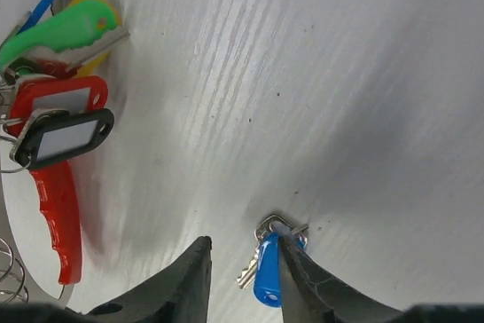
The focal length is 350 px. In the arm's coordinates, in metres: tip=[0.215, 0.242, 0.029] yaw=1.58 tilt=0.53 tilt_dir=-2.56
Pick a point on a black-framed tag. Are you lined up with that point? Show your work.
Black-framed tag: at (58, 139)
Where the gripper would land: (259, 218)
Offset right in the image ≈ -0.067 m
Offset up in the image ≈ 0.045 m
Image right, in the arm's axes = (cos(yaw), sin(yaw)) = (cos(1.58), sin(1.58)) = (-0.009, 1.000)
Image up, in the arm's axes = (-sin(yaw), cos(yaw)) = (-1.000, -0.009)
Move = offset right * image right + offset up * image up = -0.067 * (-0.009, 1.000) + 0.045 * (-1.000, -0.009) = (-0.044, -0.067) m
New position = tip + move = (0.215, 0.242) + (-0.044, -0.067) = (0.171, 0.175) m
Length of the move = sqrt((-0.044)^2 + (-0.067)^2) = 0.080 m
Lined up (within 0.02 m)? 0.080 >= 0.02, so no
